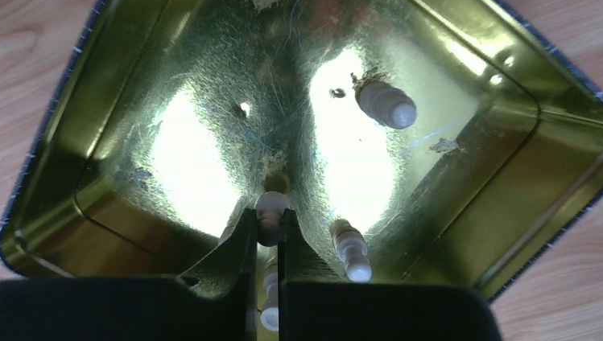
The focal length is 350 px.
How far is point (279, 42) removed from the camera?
15.0cm

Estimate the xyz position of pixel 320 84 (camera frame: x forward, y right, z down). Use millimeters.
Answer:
(157, 9, -39)

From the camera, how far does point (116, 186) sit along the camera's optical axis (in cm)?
16.9

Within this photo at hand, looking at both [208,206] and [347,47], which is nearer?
[347,47]

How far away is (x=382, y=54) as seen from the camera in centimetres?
15.3

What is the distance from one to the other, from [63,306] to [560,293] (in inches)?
9.67

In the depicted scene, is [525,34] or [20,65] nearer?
[525,34]

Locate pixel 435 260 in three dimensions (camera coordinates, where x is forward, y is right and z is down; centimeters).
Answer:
(17.5, 6.7, 4.5)

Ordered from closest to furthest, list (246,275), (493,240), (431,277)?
(246,275) < (493,240) < (431,277)

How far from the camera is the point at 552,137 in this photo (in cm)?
15.3

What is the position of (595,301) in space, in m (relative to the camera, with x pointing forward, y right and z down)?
(0.202, 0.167, 0.074)

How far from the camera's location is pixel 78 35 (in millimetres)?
149

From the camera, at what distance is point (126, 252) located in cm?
17.0

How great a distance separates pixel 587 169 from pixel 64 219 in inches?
8.55

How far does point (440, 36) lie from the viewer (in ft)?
0.50

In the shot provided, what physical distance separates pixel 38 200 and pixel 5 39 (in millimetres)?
78

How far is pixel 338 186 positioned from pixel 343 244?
0.03m

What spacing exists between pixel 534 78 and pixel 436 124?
0.04 metres

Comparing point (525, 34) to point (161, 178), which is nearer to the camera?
point (525, 34)

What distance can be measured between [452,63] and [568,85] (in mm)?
45

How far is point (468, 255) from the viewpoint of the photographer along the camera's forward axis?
15.8 centimetres

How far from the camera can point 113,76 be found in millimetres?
141

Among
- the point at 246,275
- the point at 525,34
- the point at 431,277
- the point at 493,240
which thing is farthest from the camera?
the point at 431,277
